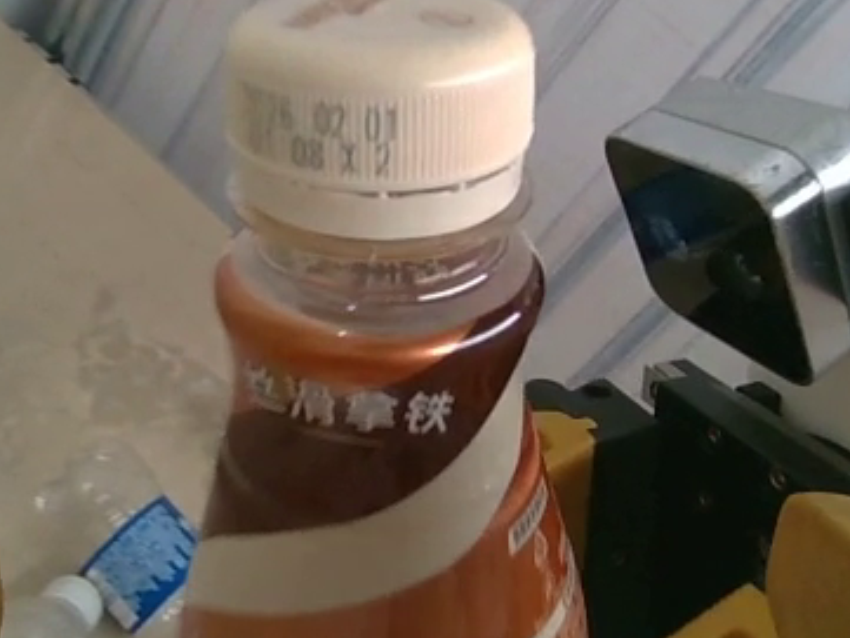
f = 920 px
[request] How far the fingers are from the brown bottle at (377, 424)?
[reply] 0.012 m
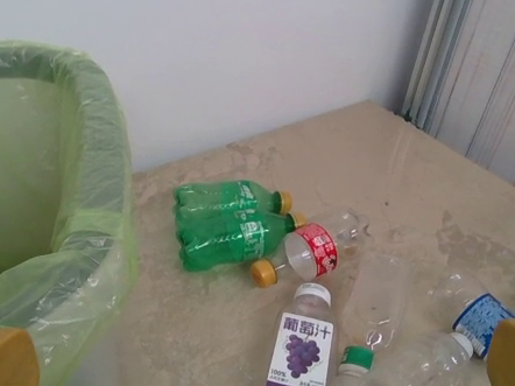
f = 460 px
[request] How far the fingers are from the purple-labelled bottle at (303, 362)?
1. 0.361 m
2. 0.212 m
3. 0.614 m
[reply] 1.
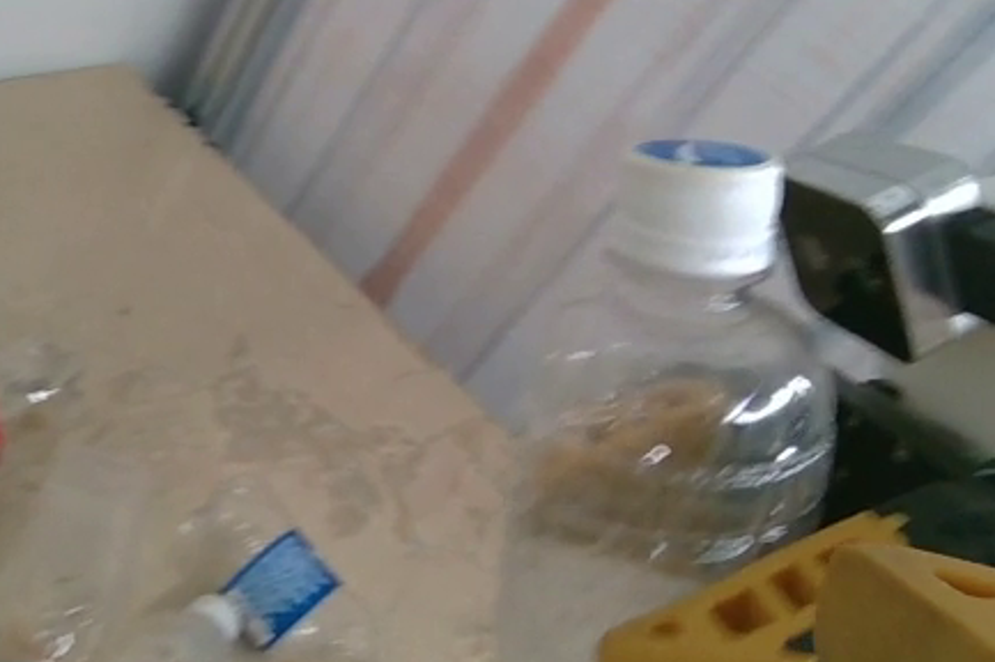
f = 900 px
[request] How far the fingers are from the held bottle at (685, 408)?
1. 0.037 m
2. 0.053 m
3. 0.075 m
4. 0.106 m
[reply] 4.
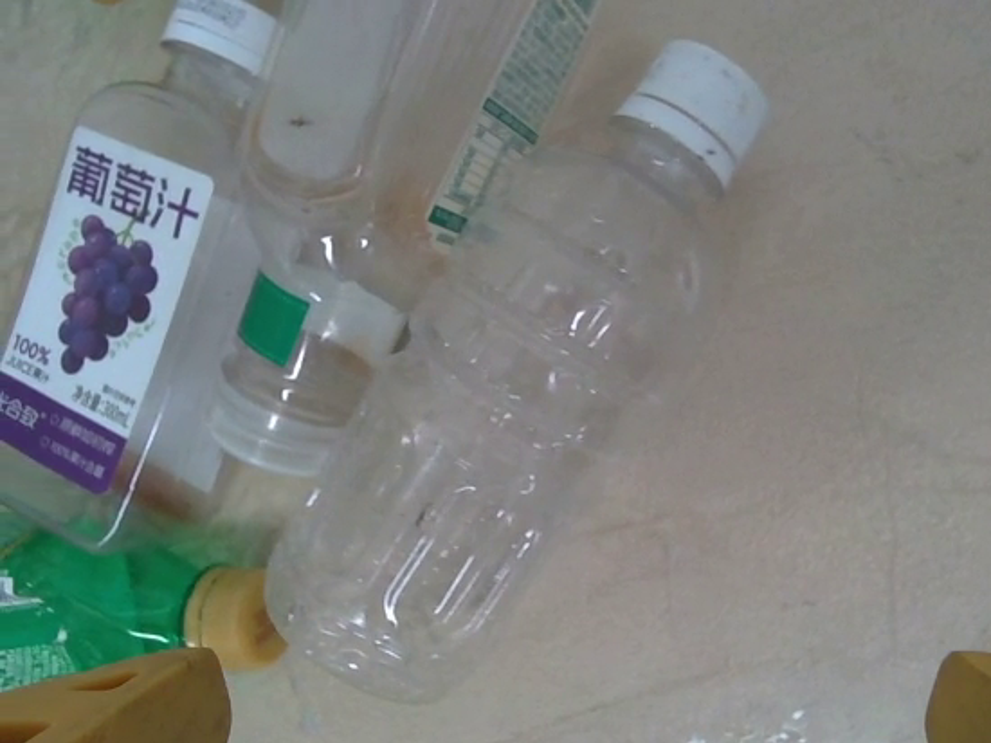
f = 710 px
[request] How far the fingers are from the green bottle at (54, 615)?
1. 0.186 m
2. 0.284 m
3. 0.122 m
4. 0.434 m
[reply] 1.
